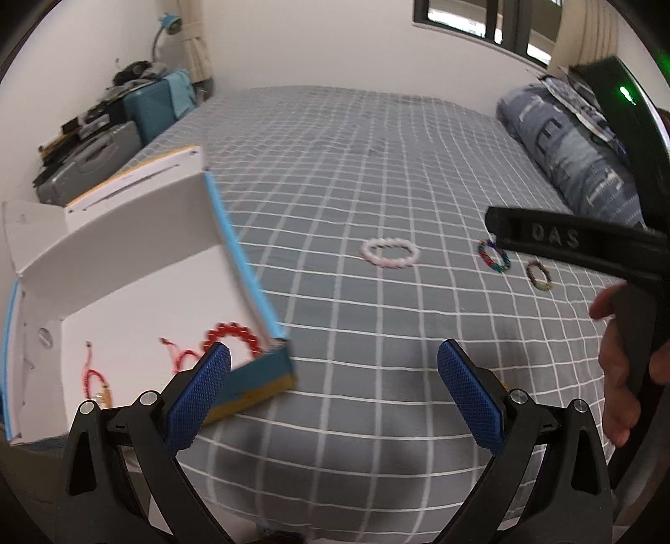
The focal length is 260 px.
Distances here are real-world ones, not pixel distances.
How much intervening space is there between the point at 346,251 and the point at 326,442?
23.8 centimetres

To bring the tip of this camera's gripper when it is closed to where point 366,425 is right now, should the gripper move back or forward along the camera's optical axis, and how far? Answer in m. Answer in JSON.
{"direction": "forward", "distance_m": 0.072}

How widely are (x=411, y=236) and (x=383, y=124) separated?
605mm

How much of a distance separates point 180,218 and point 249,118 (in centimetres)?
72.8

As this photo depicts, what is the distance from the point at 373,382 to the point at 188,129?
1013 millimetres

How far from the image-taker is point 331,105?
84.3 cm

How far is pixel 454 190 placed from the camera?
50.4 cm

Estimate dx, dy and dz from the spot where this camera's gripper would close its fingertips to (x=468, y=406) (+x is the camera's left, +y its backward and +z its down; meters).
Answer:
(-0.049, 0.056, 0.013)

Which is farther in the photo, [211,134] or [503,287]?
[211,134]

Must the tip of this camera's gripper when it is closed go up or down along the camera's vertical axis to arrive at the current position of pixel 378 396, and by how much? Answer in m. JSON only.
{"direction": "down", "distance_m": 0.081}

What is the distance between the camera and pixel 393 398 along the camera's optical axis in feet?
0.727

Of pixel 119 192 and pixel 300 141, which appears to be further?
pixel 300 141

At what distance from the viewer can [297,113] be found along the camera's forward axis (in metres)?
0.800

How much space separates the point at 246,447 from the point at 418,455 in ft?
0.508

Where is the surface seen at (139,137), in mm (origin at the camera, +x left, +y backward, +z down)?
(763, -689, -539)

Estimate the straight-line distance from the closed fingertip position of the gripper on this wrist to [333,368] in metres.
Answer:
0.128

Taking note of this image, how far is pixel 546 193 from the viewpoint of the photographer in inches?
22.45

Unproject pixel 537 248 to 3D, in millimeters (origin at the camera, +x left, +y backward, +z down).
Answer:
(-85, -82, -11)

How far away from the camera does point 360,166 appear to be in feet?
1.781

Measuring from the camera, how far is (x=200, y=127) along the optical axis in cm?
75.4

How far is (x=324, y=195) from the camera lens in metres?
0.447

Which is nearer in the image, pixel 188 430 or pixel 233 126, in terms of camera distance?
pixel 188 430

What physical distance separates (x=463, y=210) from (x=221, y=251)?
17.02 inches

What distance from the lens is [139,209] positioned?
0.232 meters

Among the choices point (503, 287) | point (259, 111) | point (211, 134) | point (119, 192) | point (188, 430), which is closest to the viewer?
point (188, 430)

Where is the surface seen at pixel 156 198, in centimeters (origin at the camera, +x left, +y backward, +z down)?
(20.4, -23.8, -8.8)

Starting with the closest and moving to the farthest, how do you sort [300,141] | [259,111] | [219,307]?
[219,307]
[300,141]
[259,111]
